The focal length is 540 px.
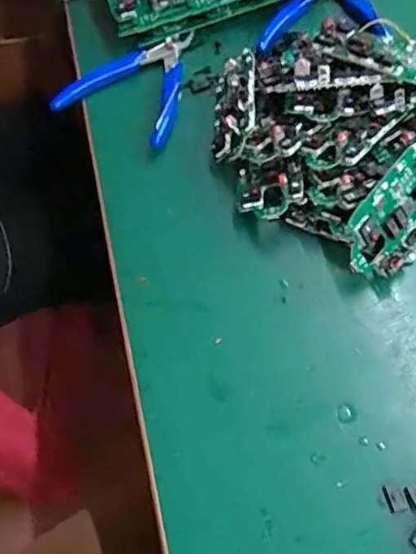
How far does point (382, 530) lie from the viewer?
0.273 metres

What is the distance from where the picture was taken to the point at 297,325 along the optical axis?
1.107 ft

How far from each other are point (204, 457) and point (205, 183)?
7.81 inches

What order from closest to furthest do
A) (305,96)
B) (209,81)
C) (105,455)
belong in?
(305,96) < (209,81) < (105,455)

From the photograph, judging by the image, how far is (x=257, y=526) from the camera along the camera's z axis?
0.283m

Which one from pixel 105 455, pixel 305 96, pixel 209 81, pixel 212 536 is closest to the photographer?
pixel 212 536

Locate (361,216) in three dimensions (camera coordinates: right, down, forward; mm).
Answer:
(93, -37, 324)

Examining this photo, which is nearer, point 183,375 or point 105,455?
point 183,375

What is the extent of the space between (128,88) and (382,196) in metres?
0.247

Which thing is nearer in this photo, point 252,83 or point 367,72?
point 367,72

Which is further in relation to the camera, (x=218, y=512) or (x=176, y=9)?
(x=176, y=9)

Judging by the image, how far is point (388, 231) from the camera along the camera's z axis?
33.5 centimetres

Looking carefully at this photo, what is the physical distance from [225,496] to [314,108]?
0.845 feet

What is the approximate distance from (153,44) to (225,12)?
67 mm

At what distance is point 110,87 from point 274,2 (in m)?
0.158

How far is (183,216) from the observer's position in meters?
0.400

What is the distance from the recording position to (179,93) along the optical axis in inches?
17.49

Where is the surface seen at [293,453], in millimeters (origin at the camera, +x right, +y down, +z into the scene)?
(48, 99, 297)

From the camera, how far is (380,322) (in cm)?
33.1

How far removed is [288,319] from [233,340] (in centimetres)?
3.7

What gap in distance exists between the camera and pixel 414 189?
0.345m

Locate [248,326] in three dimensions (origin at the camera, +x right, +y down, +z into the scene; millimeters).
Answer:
(26, 31, 341)

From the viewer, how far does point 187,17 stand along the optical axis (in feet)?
1.534
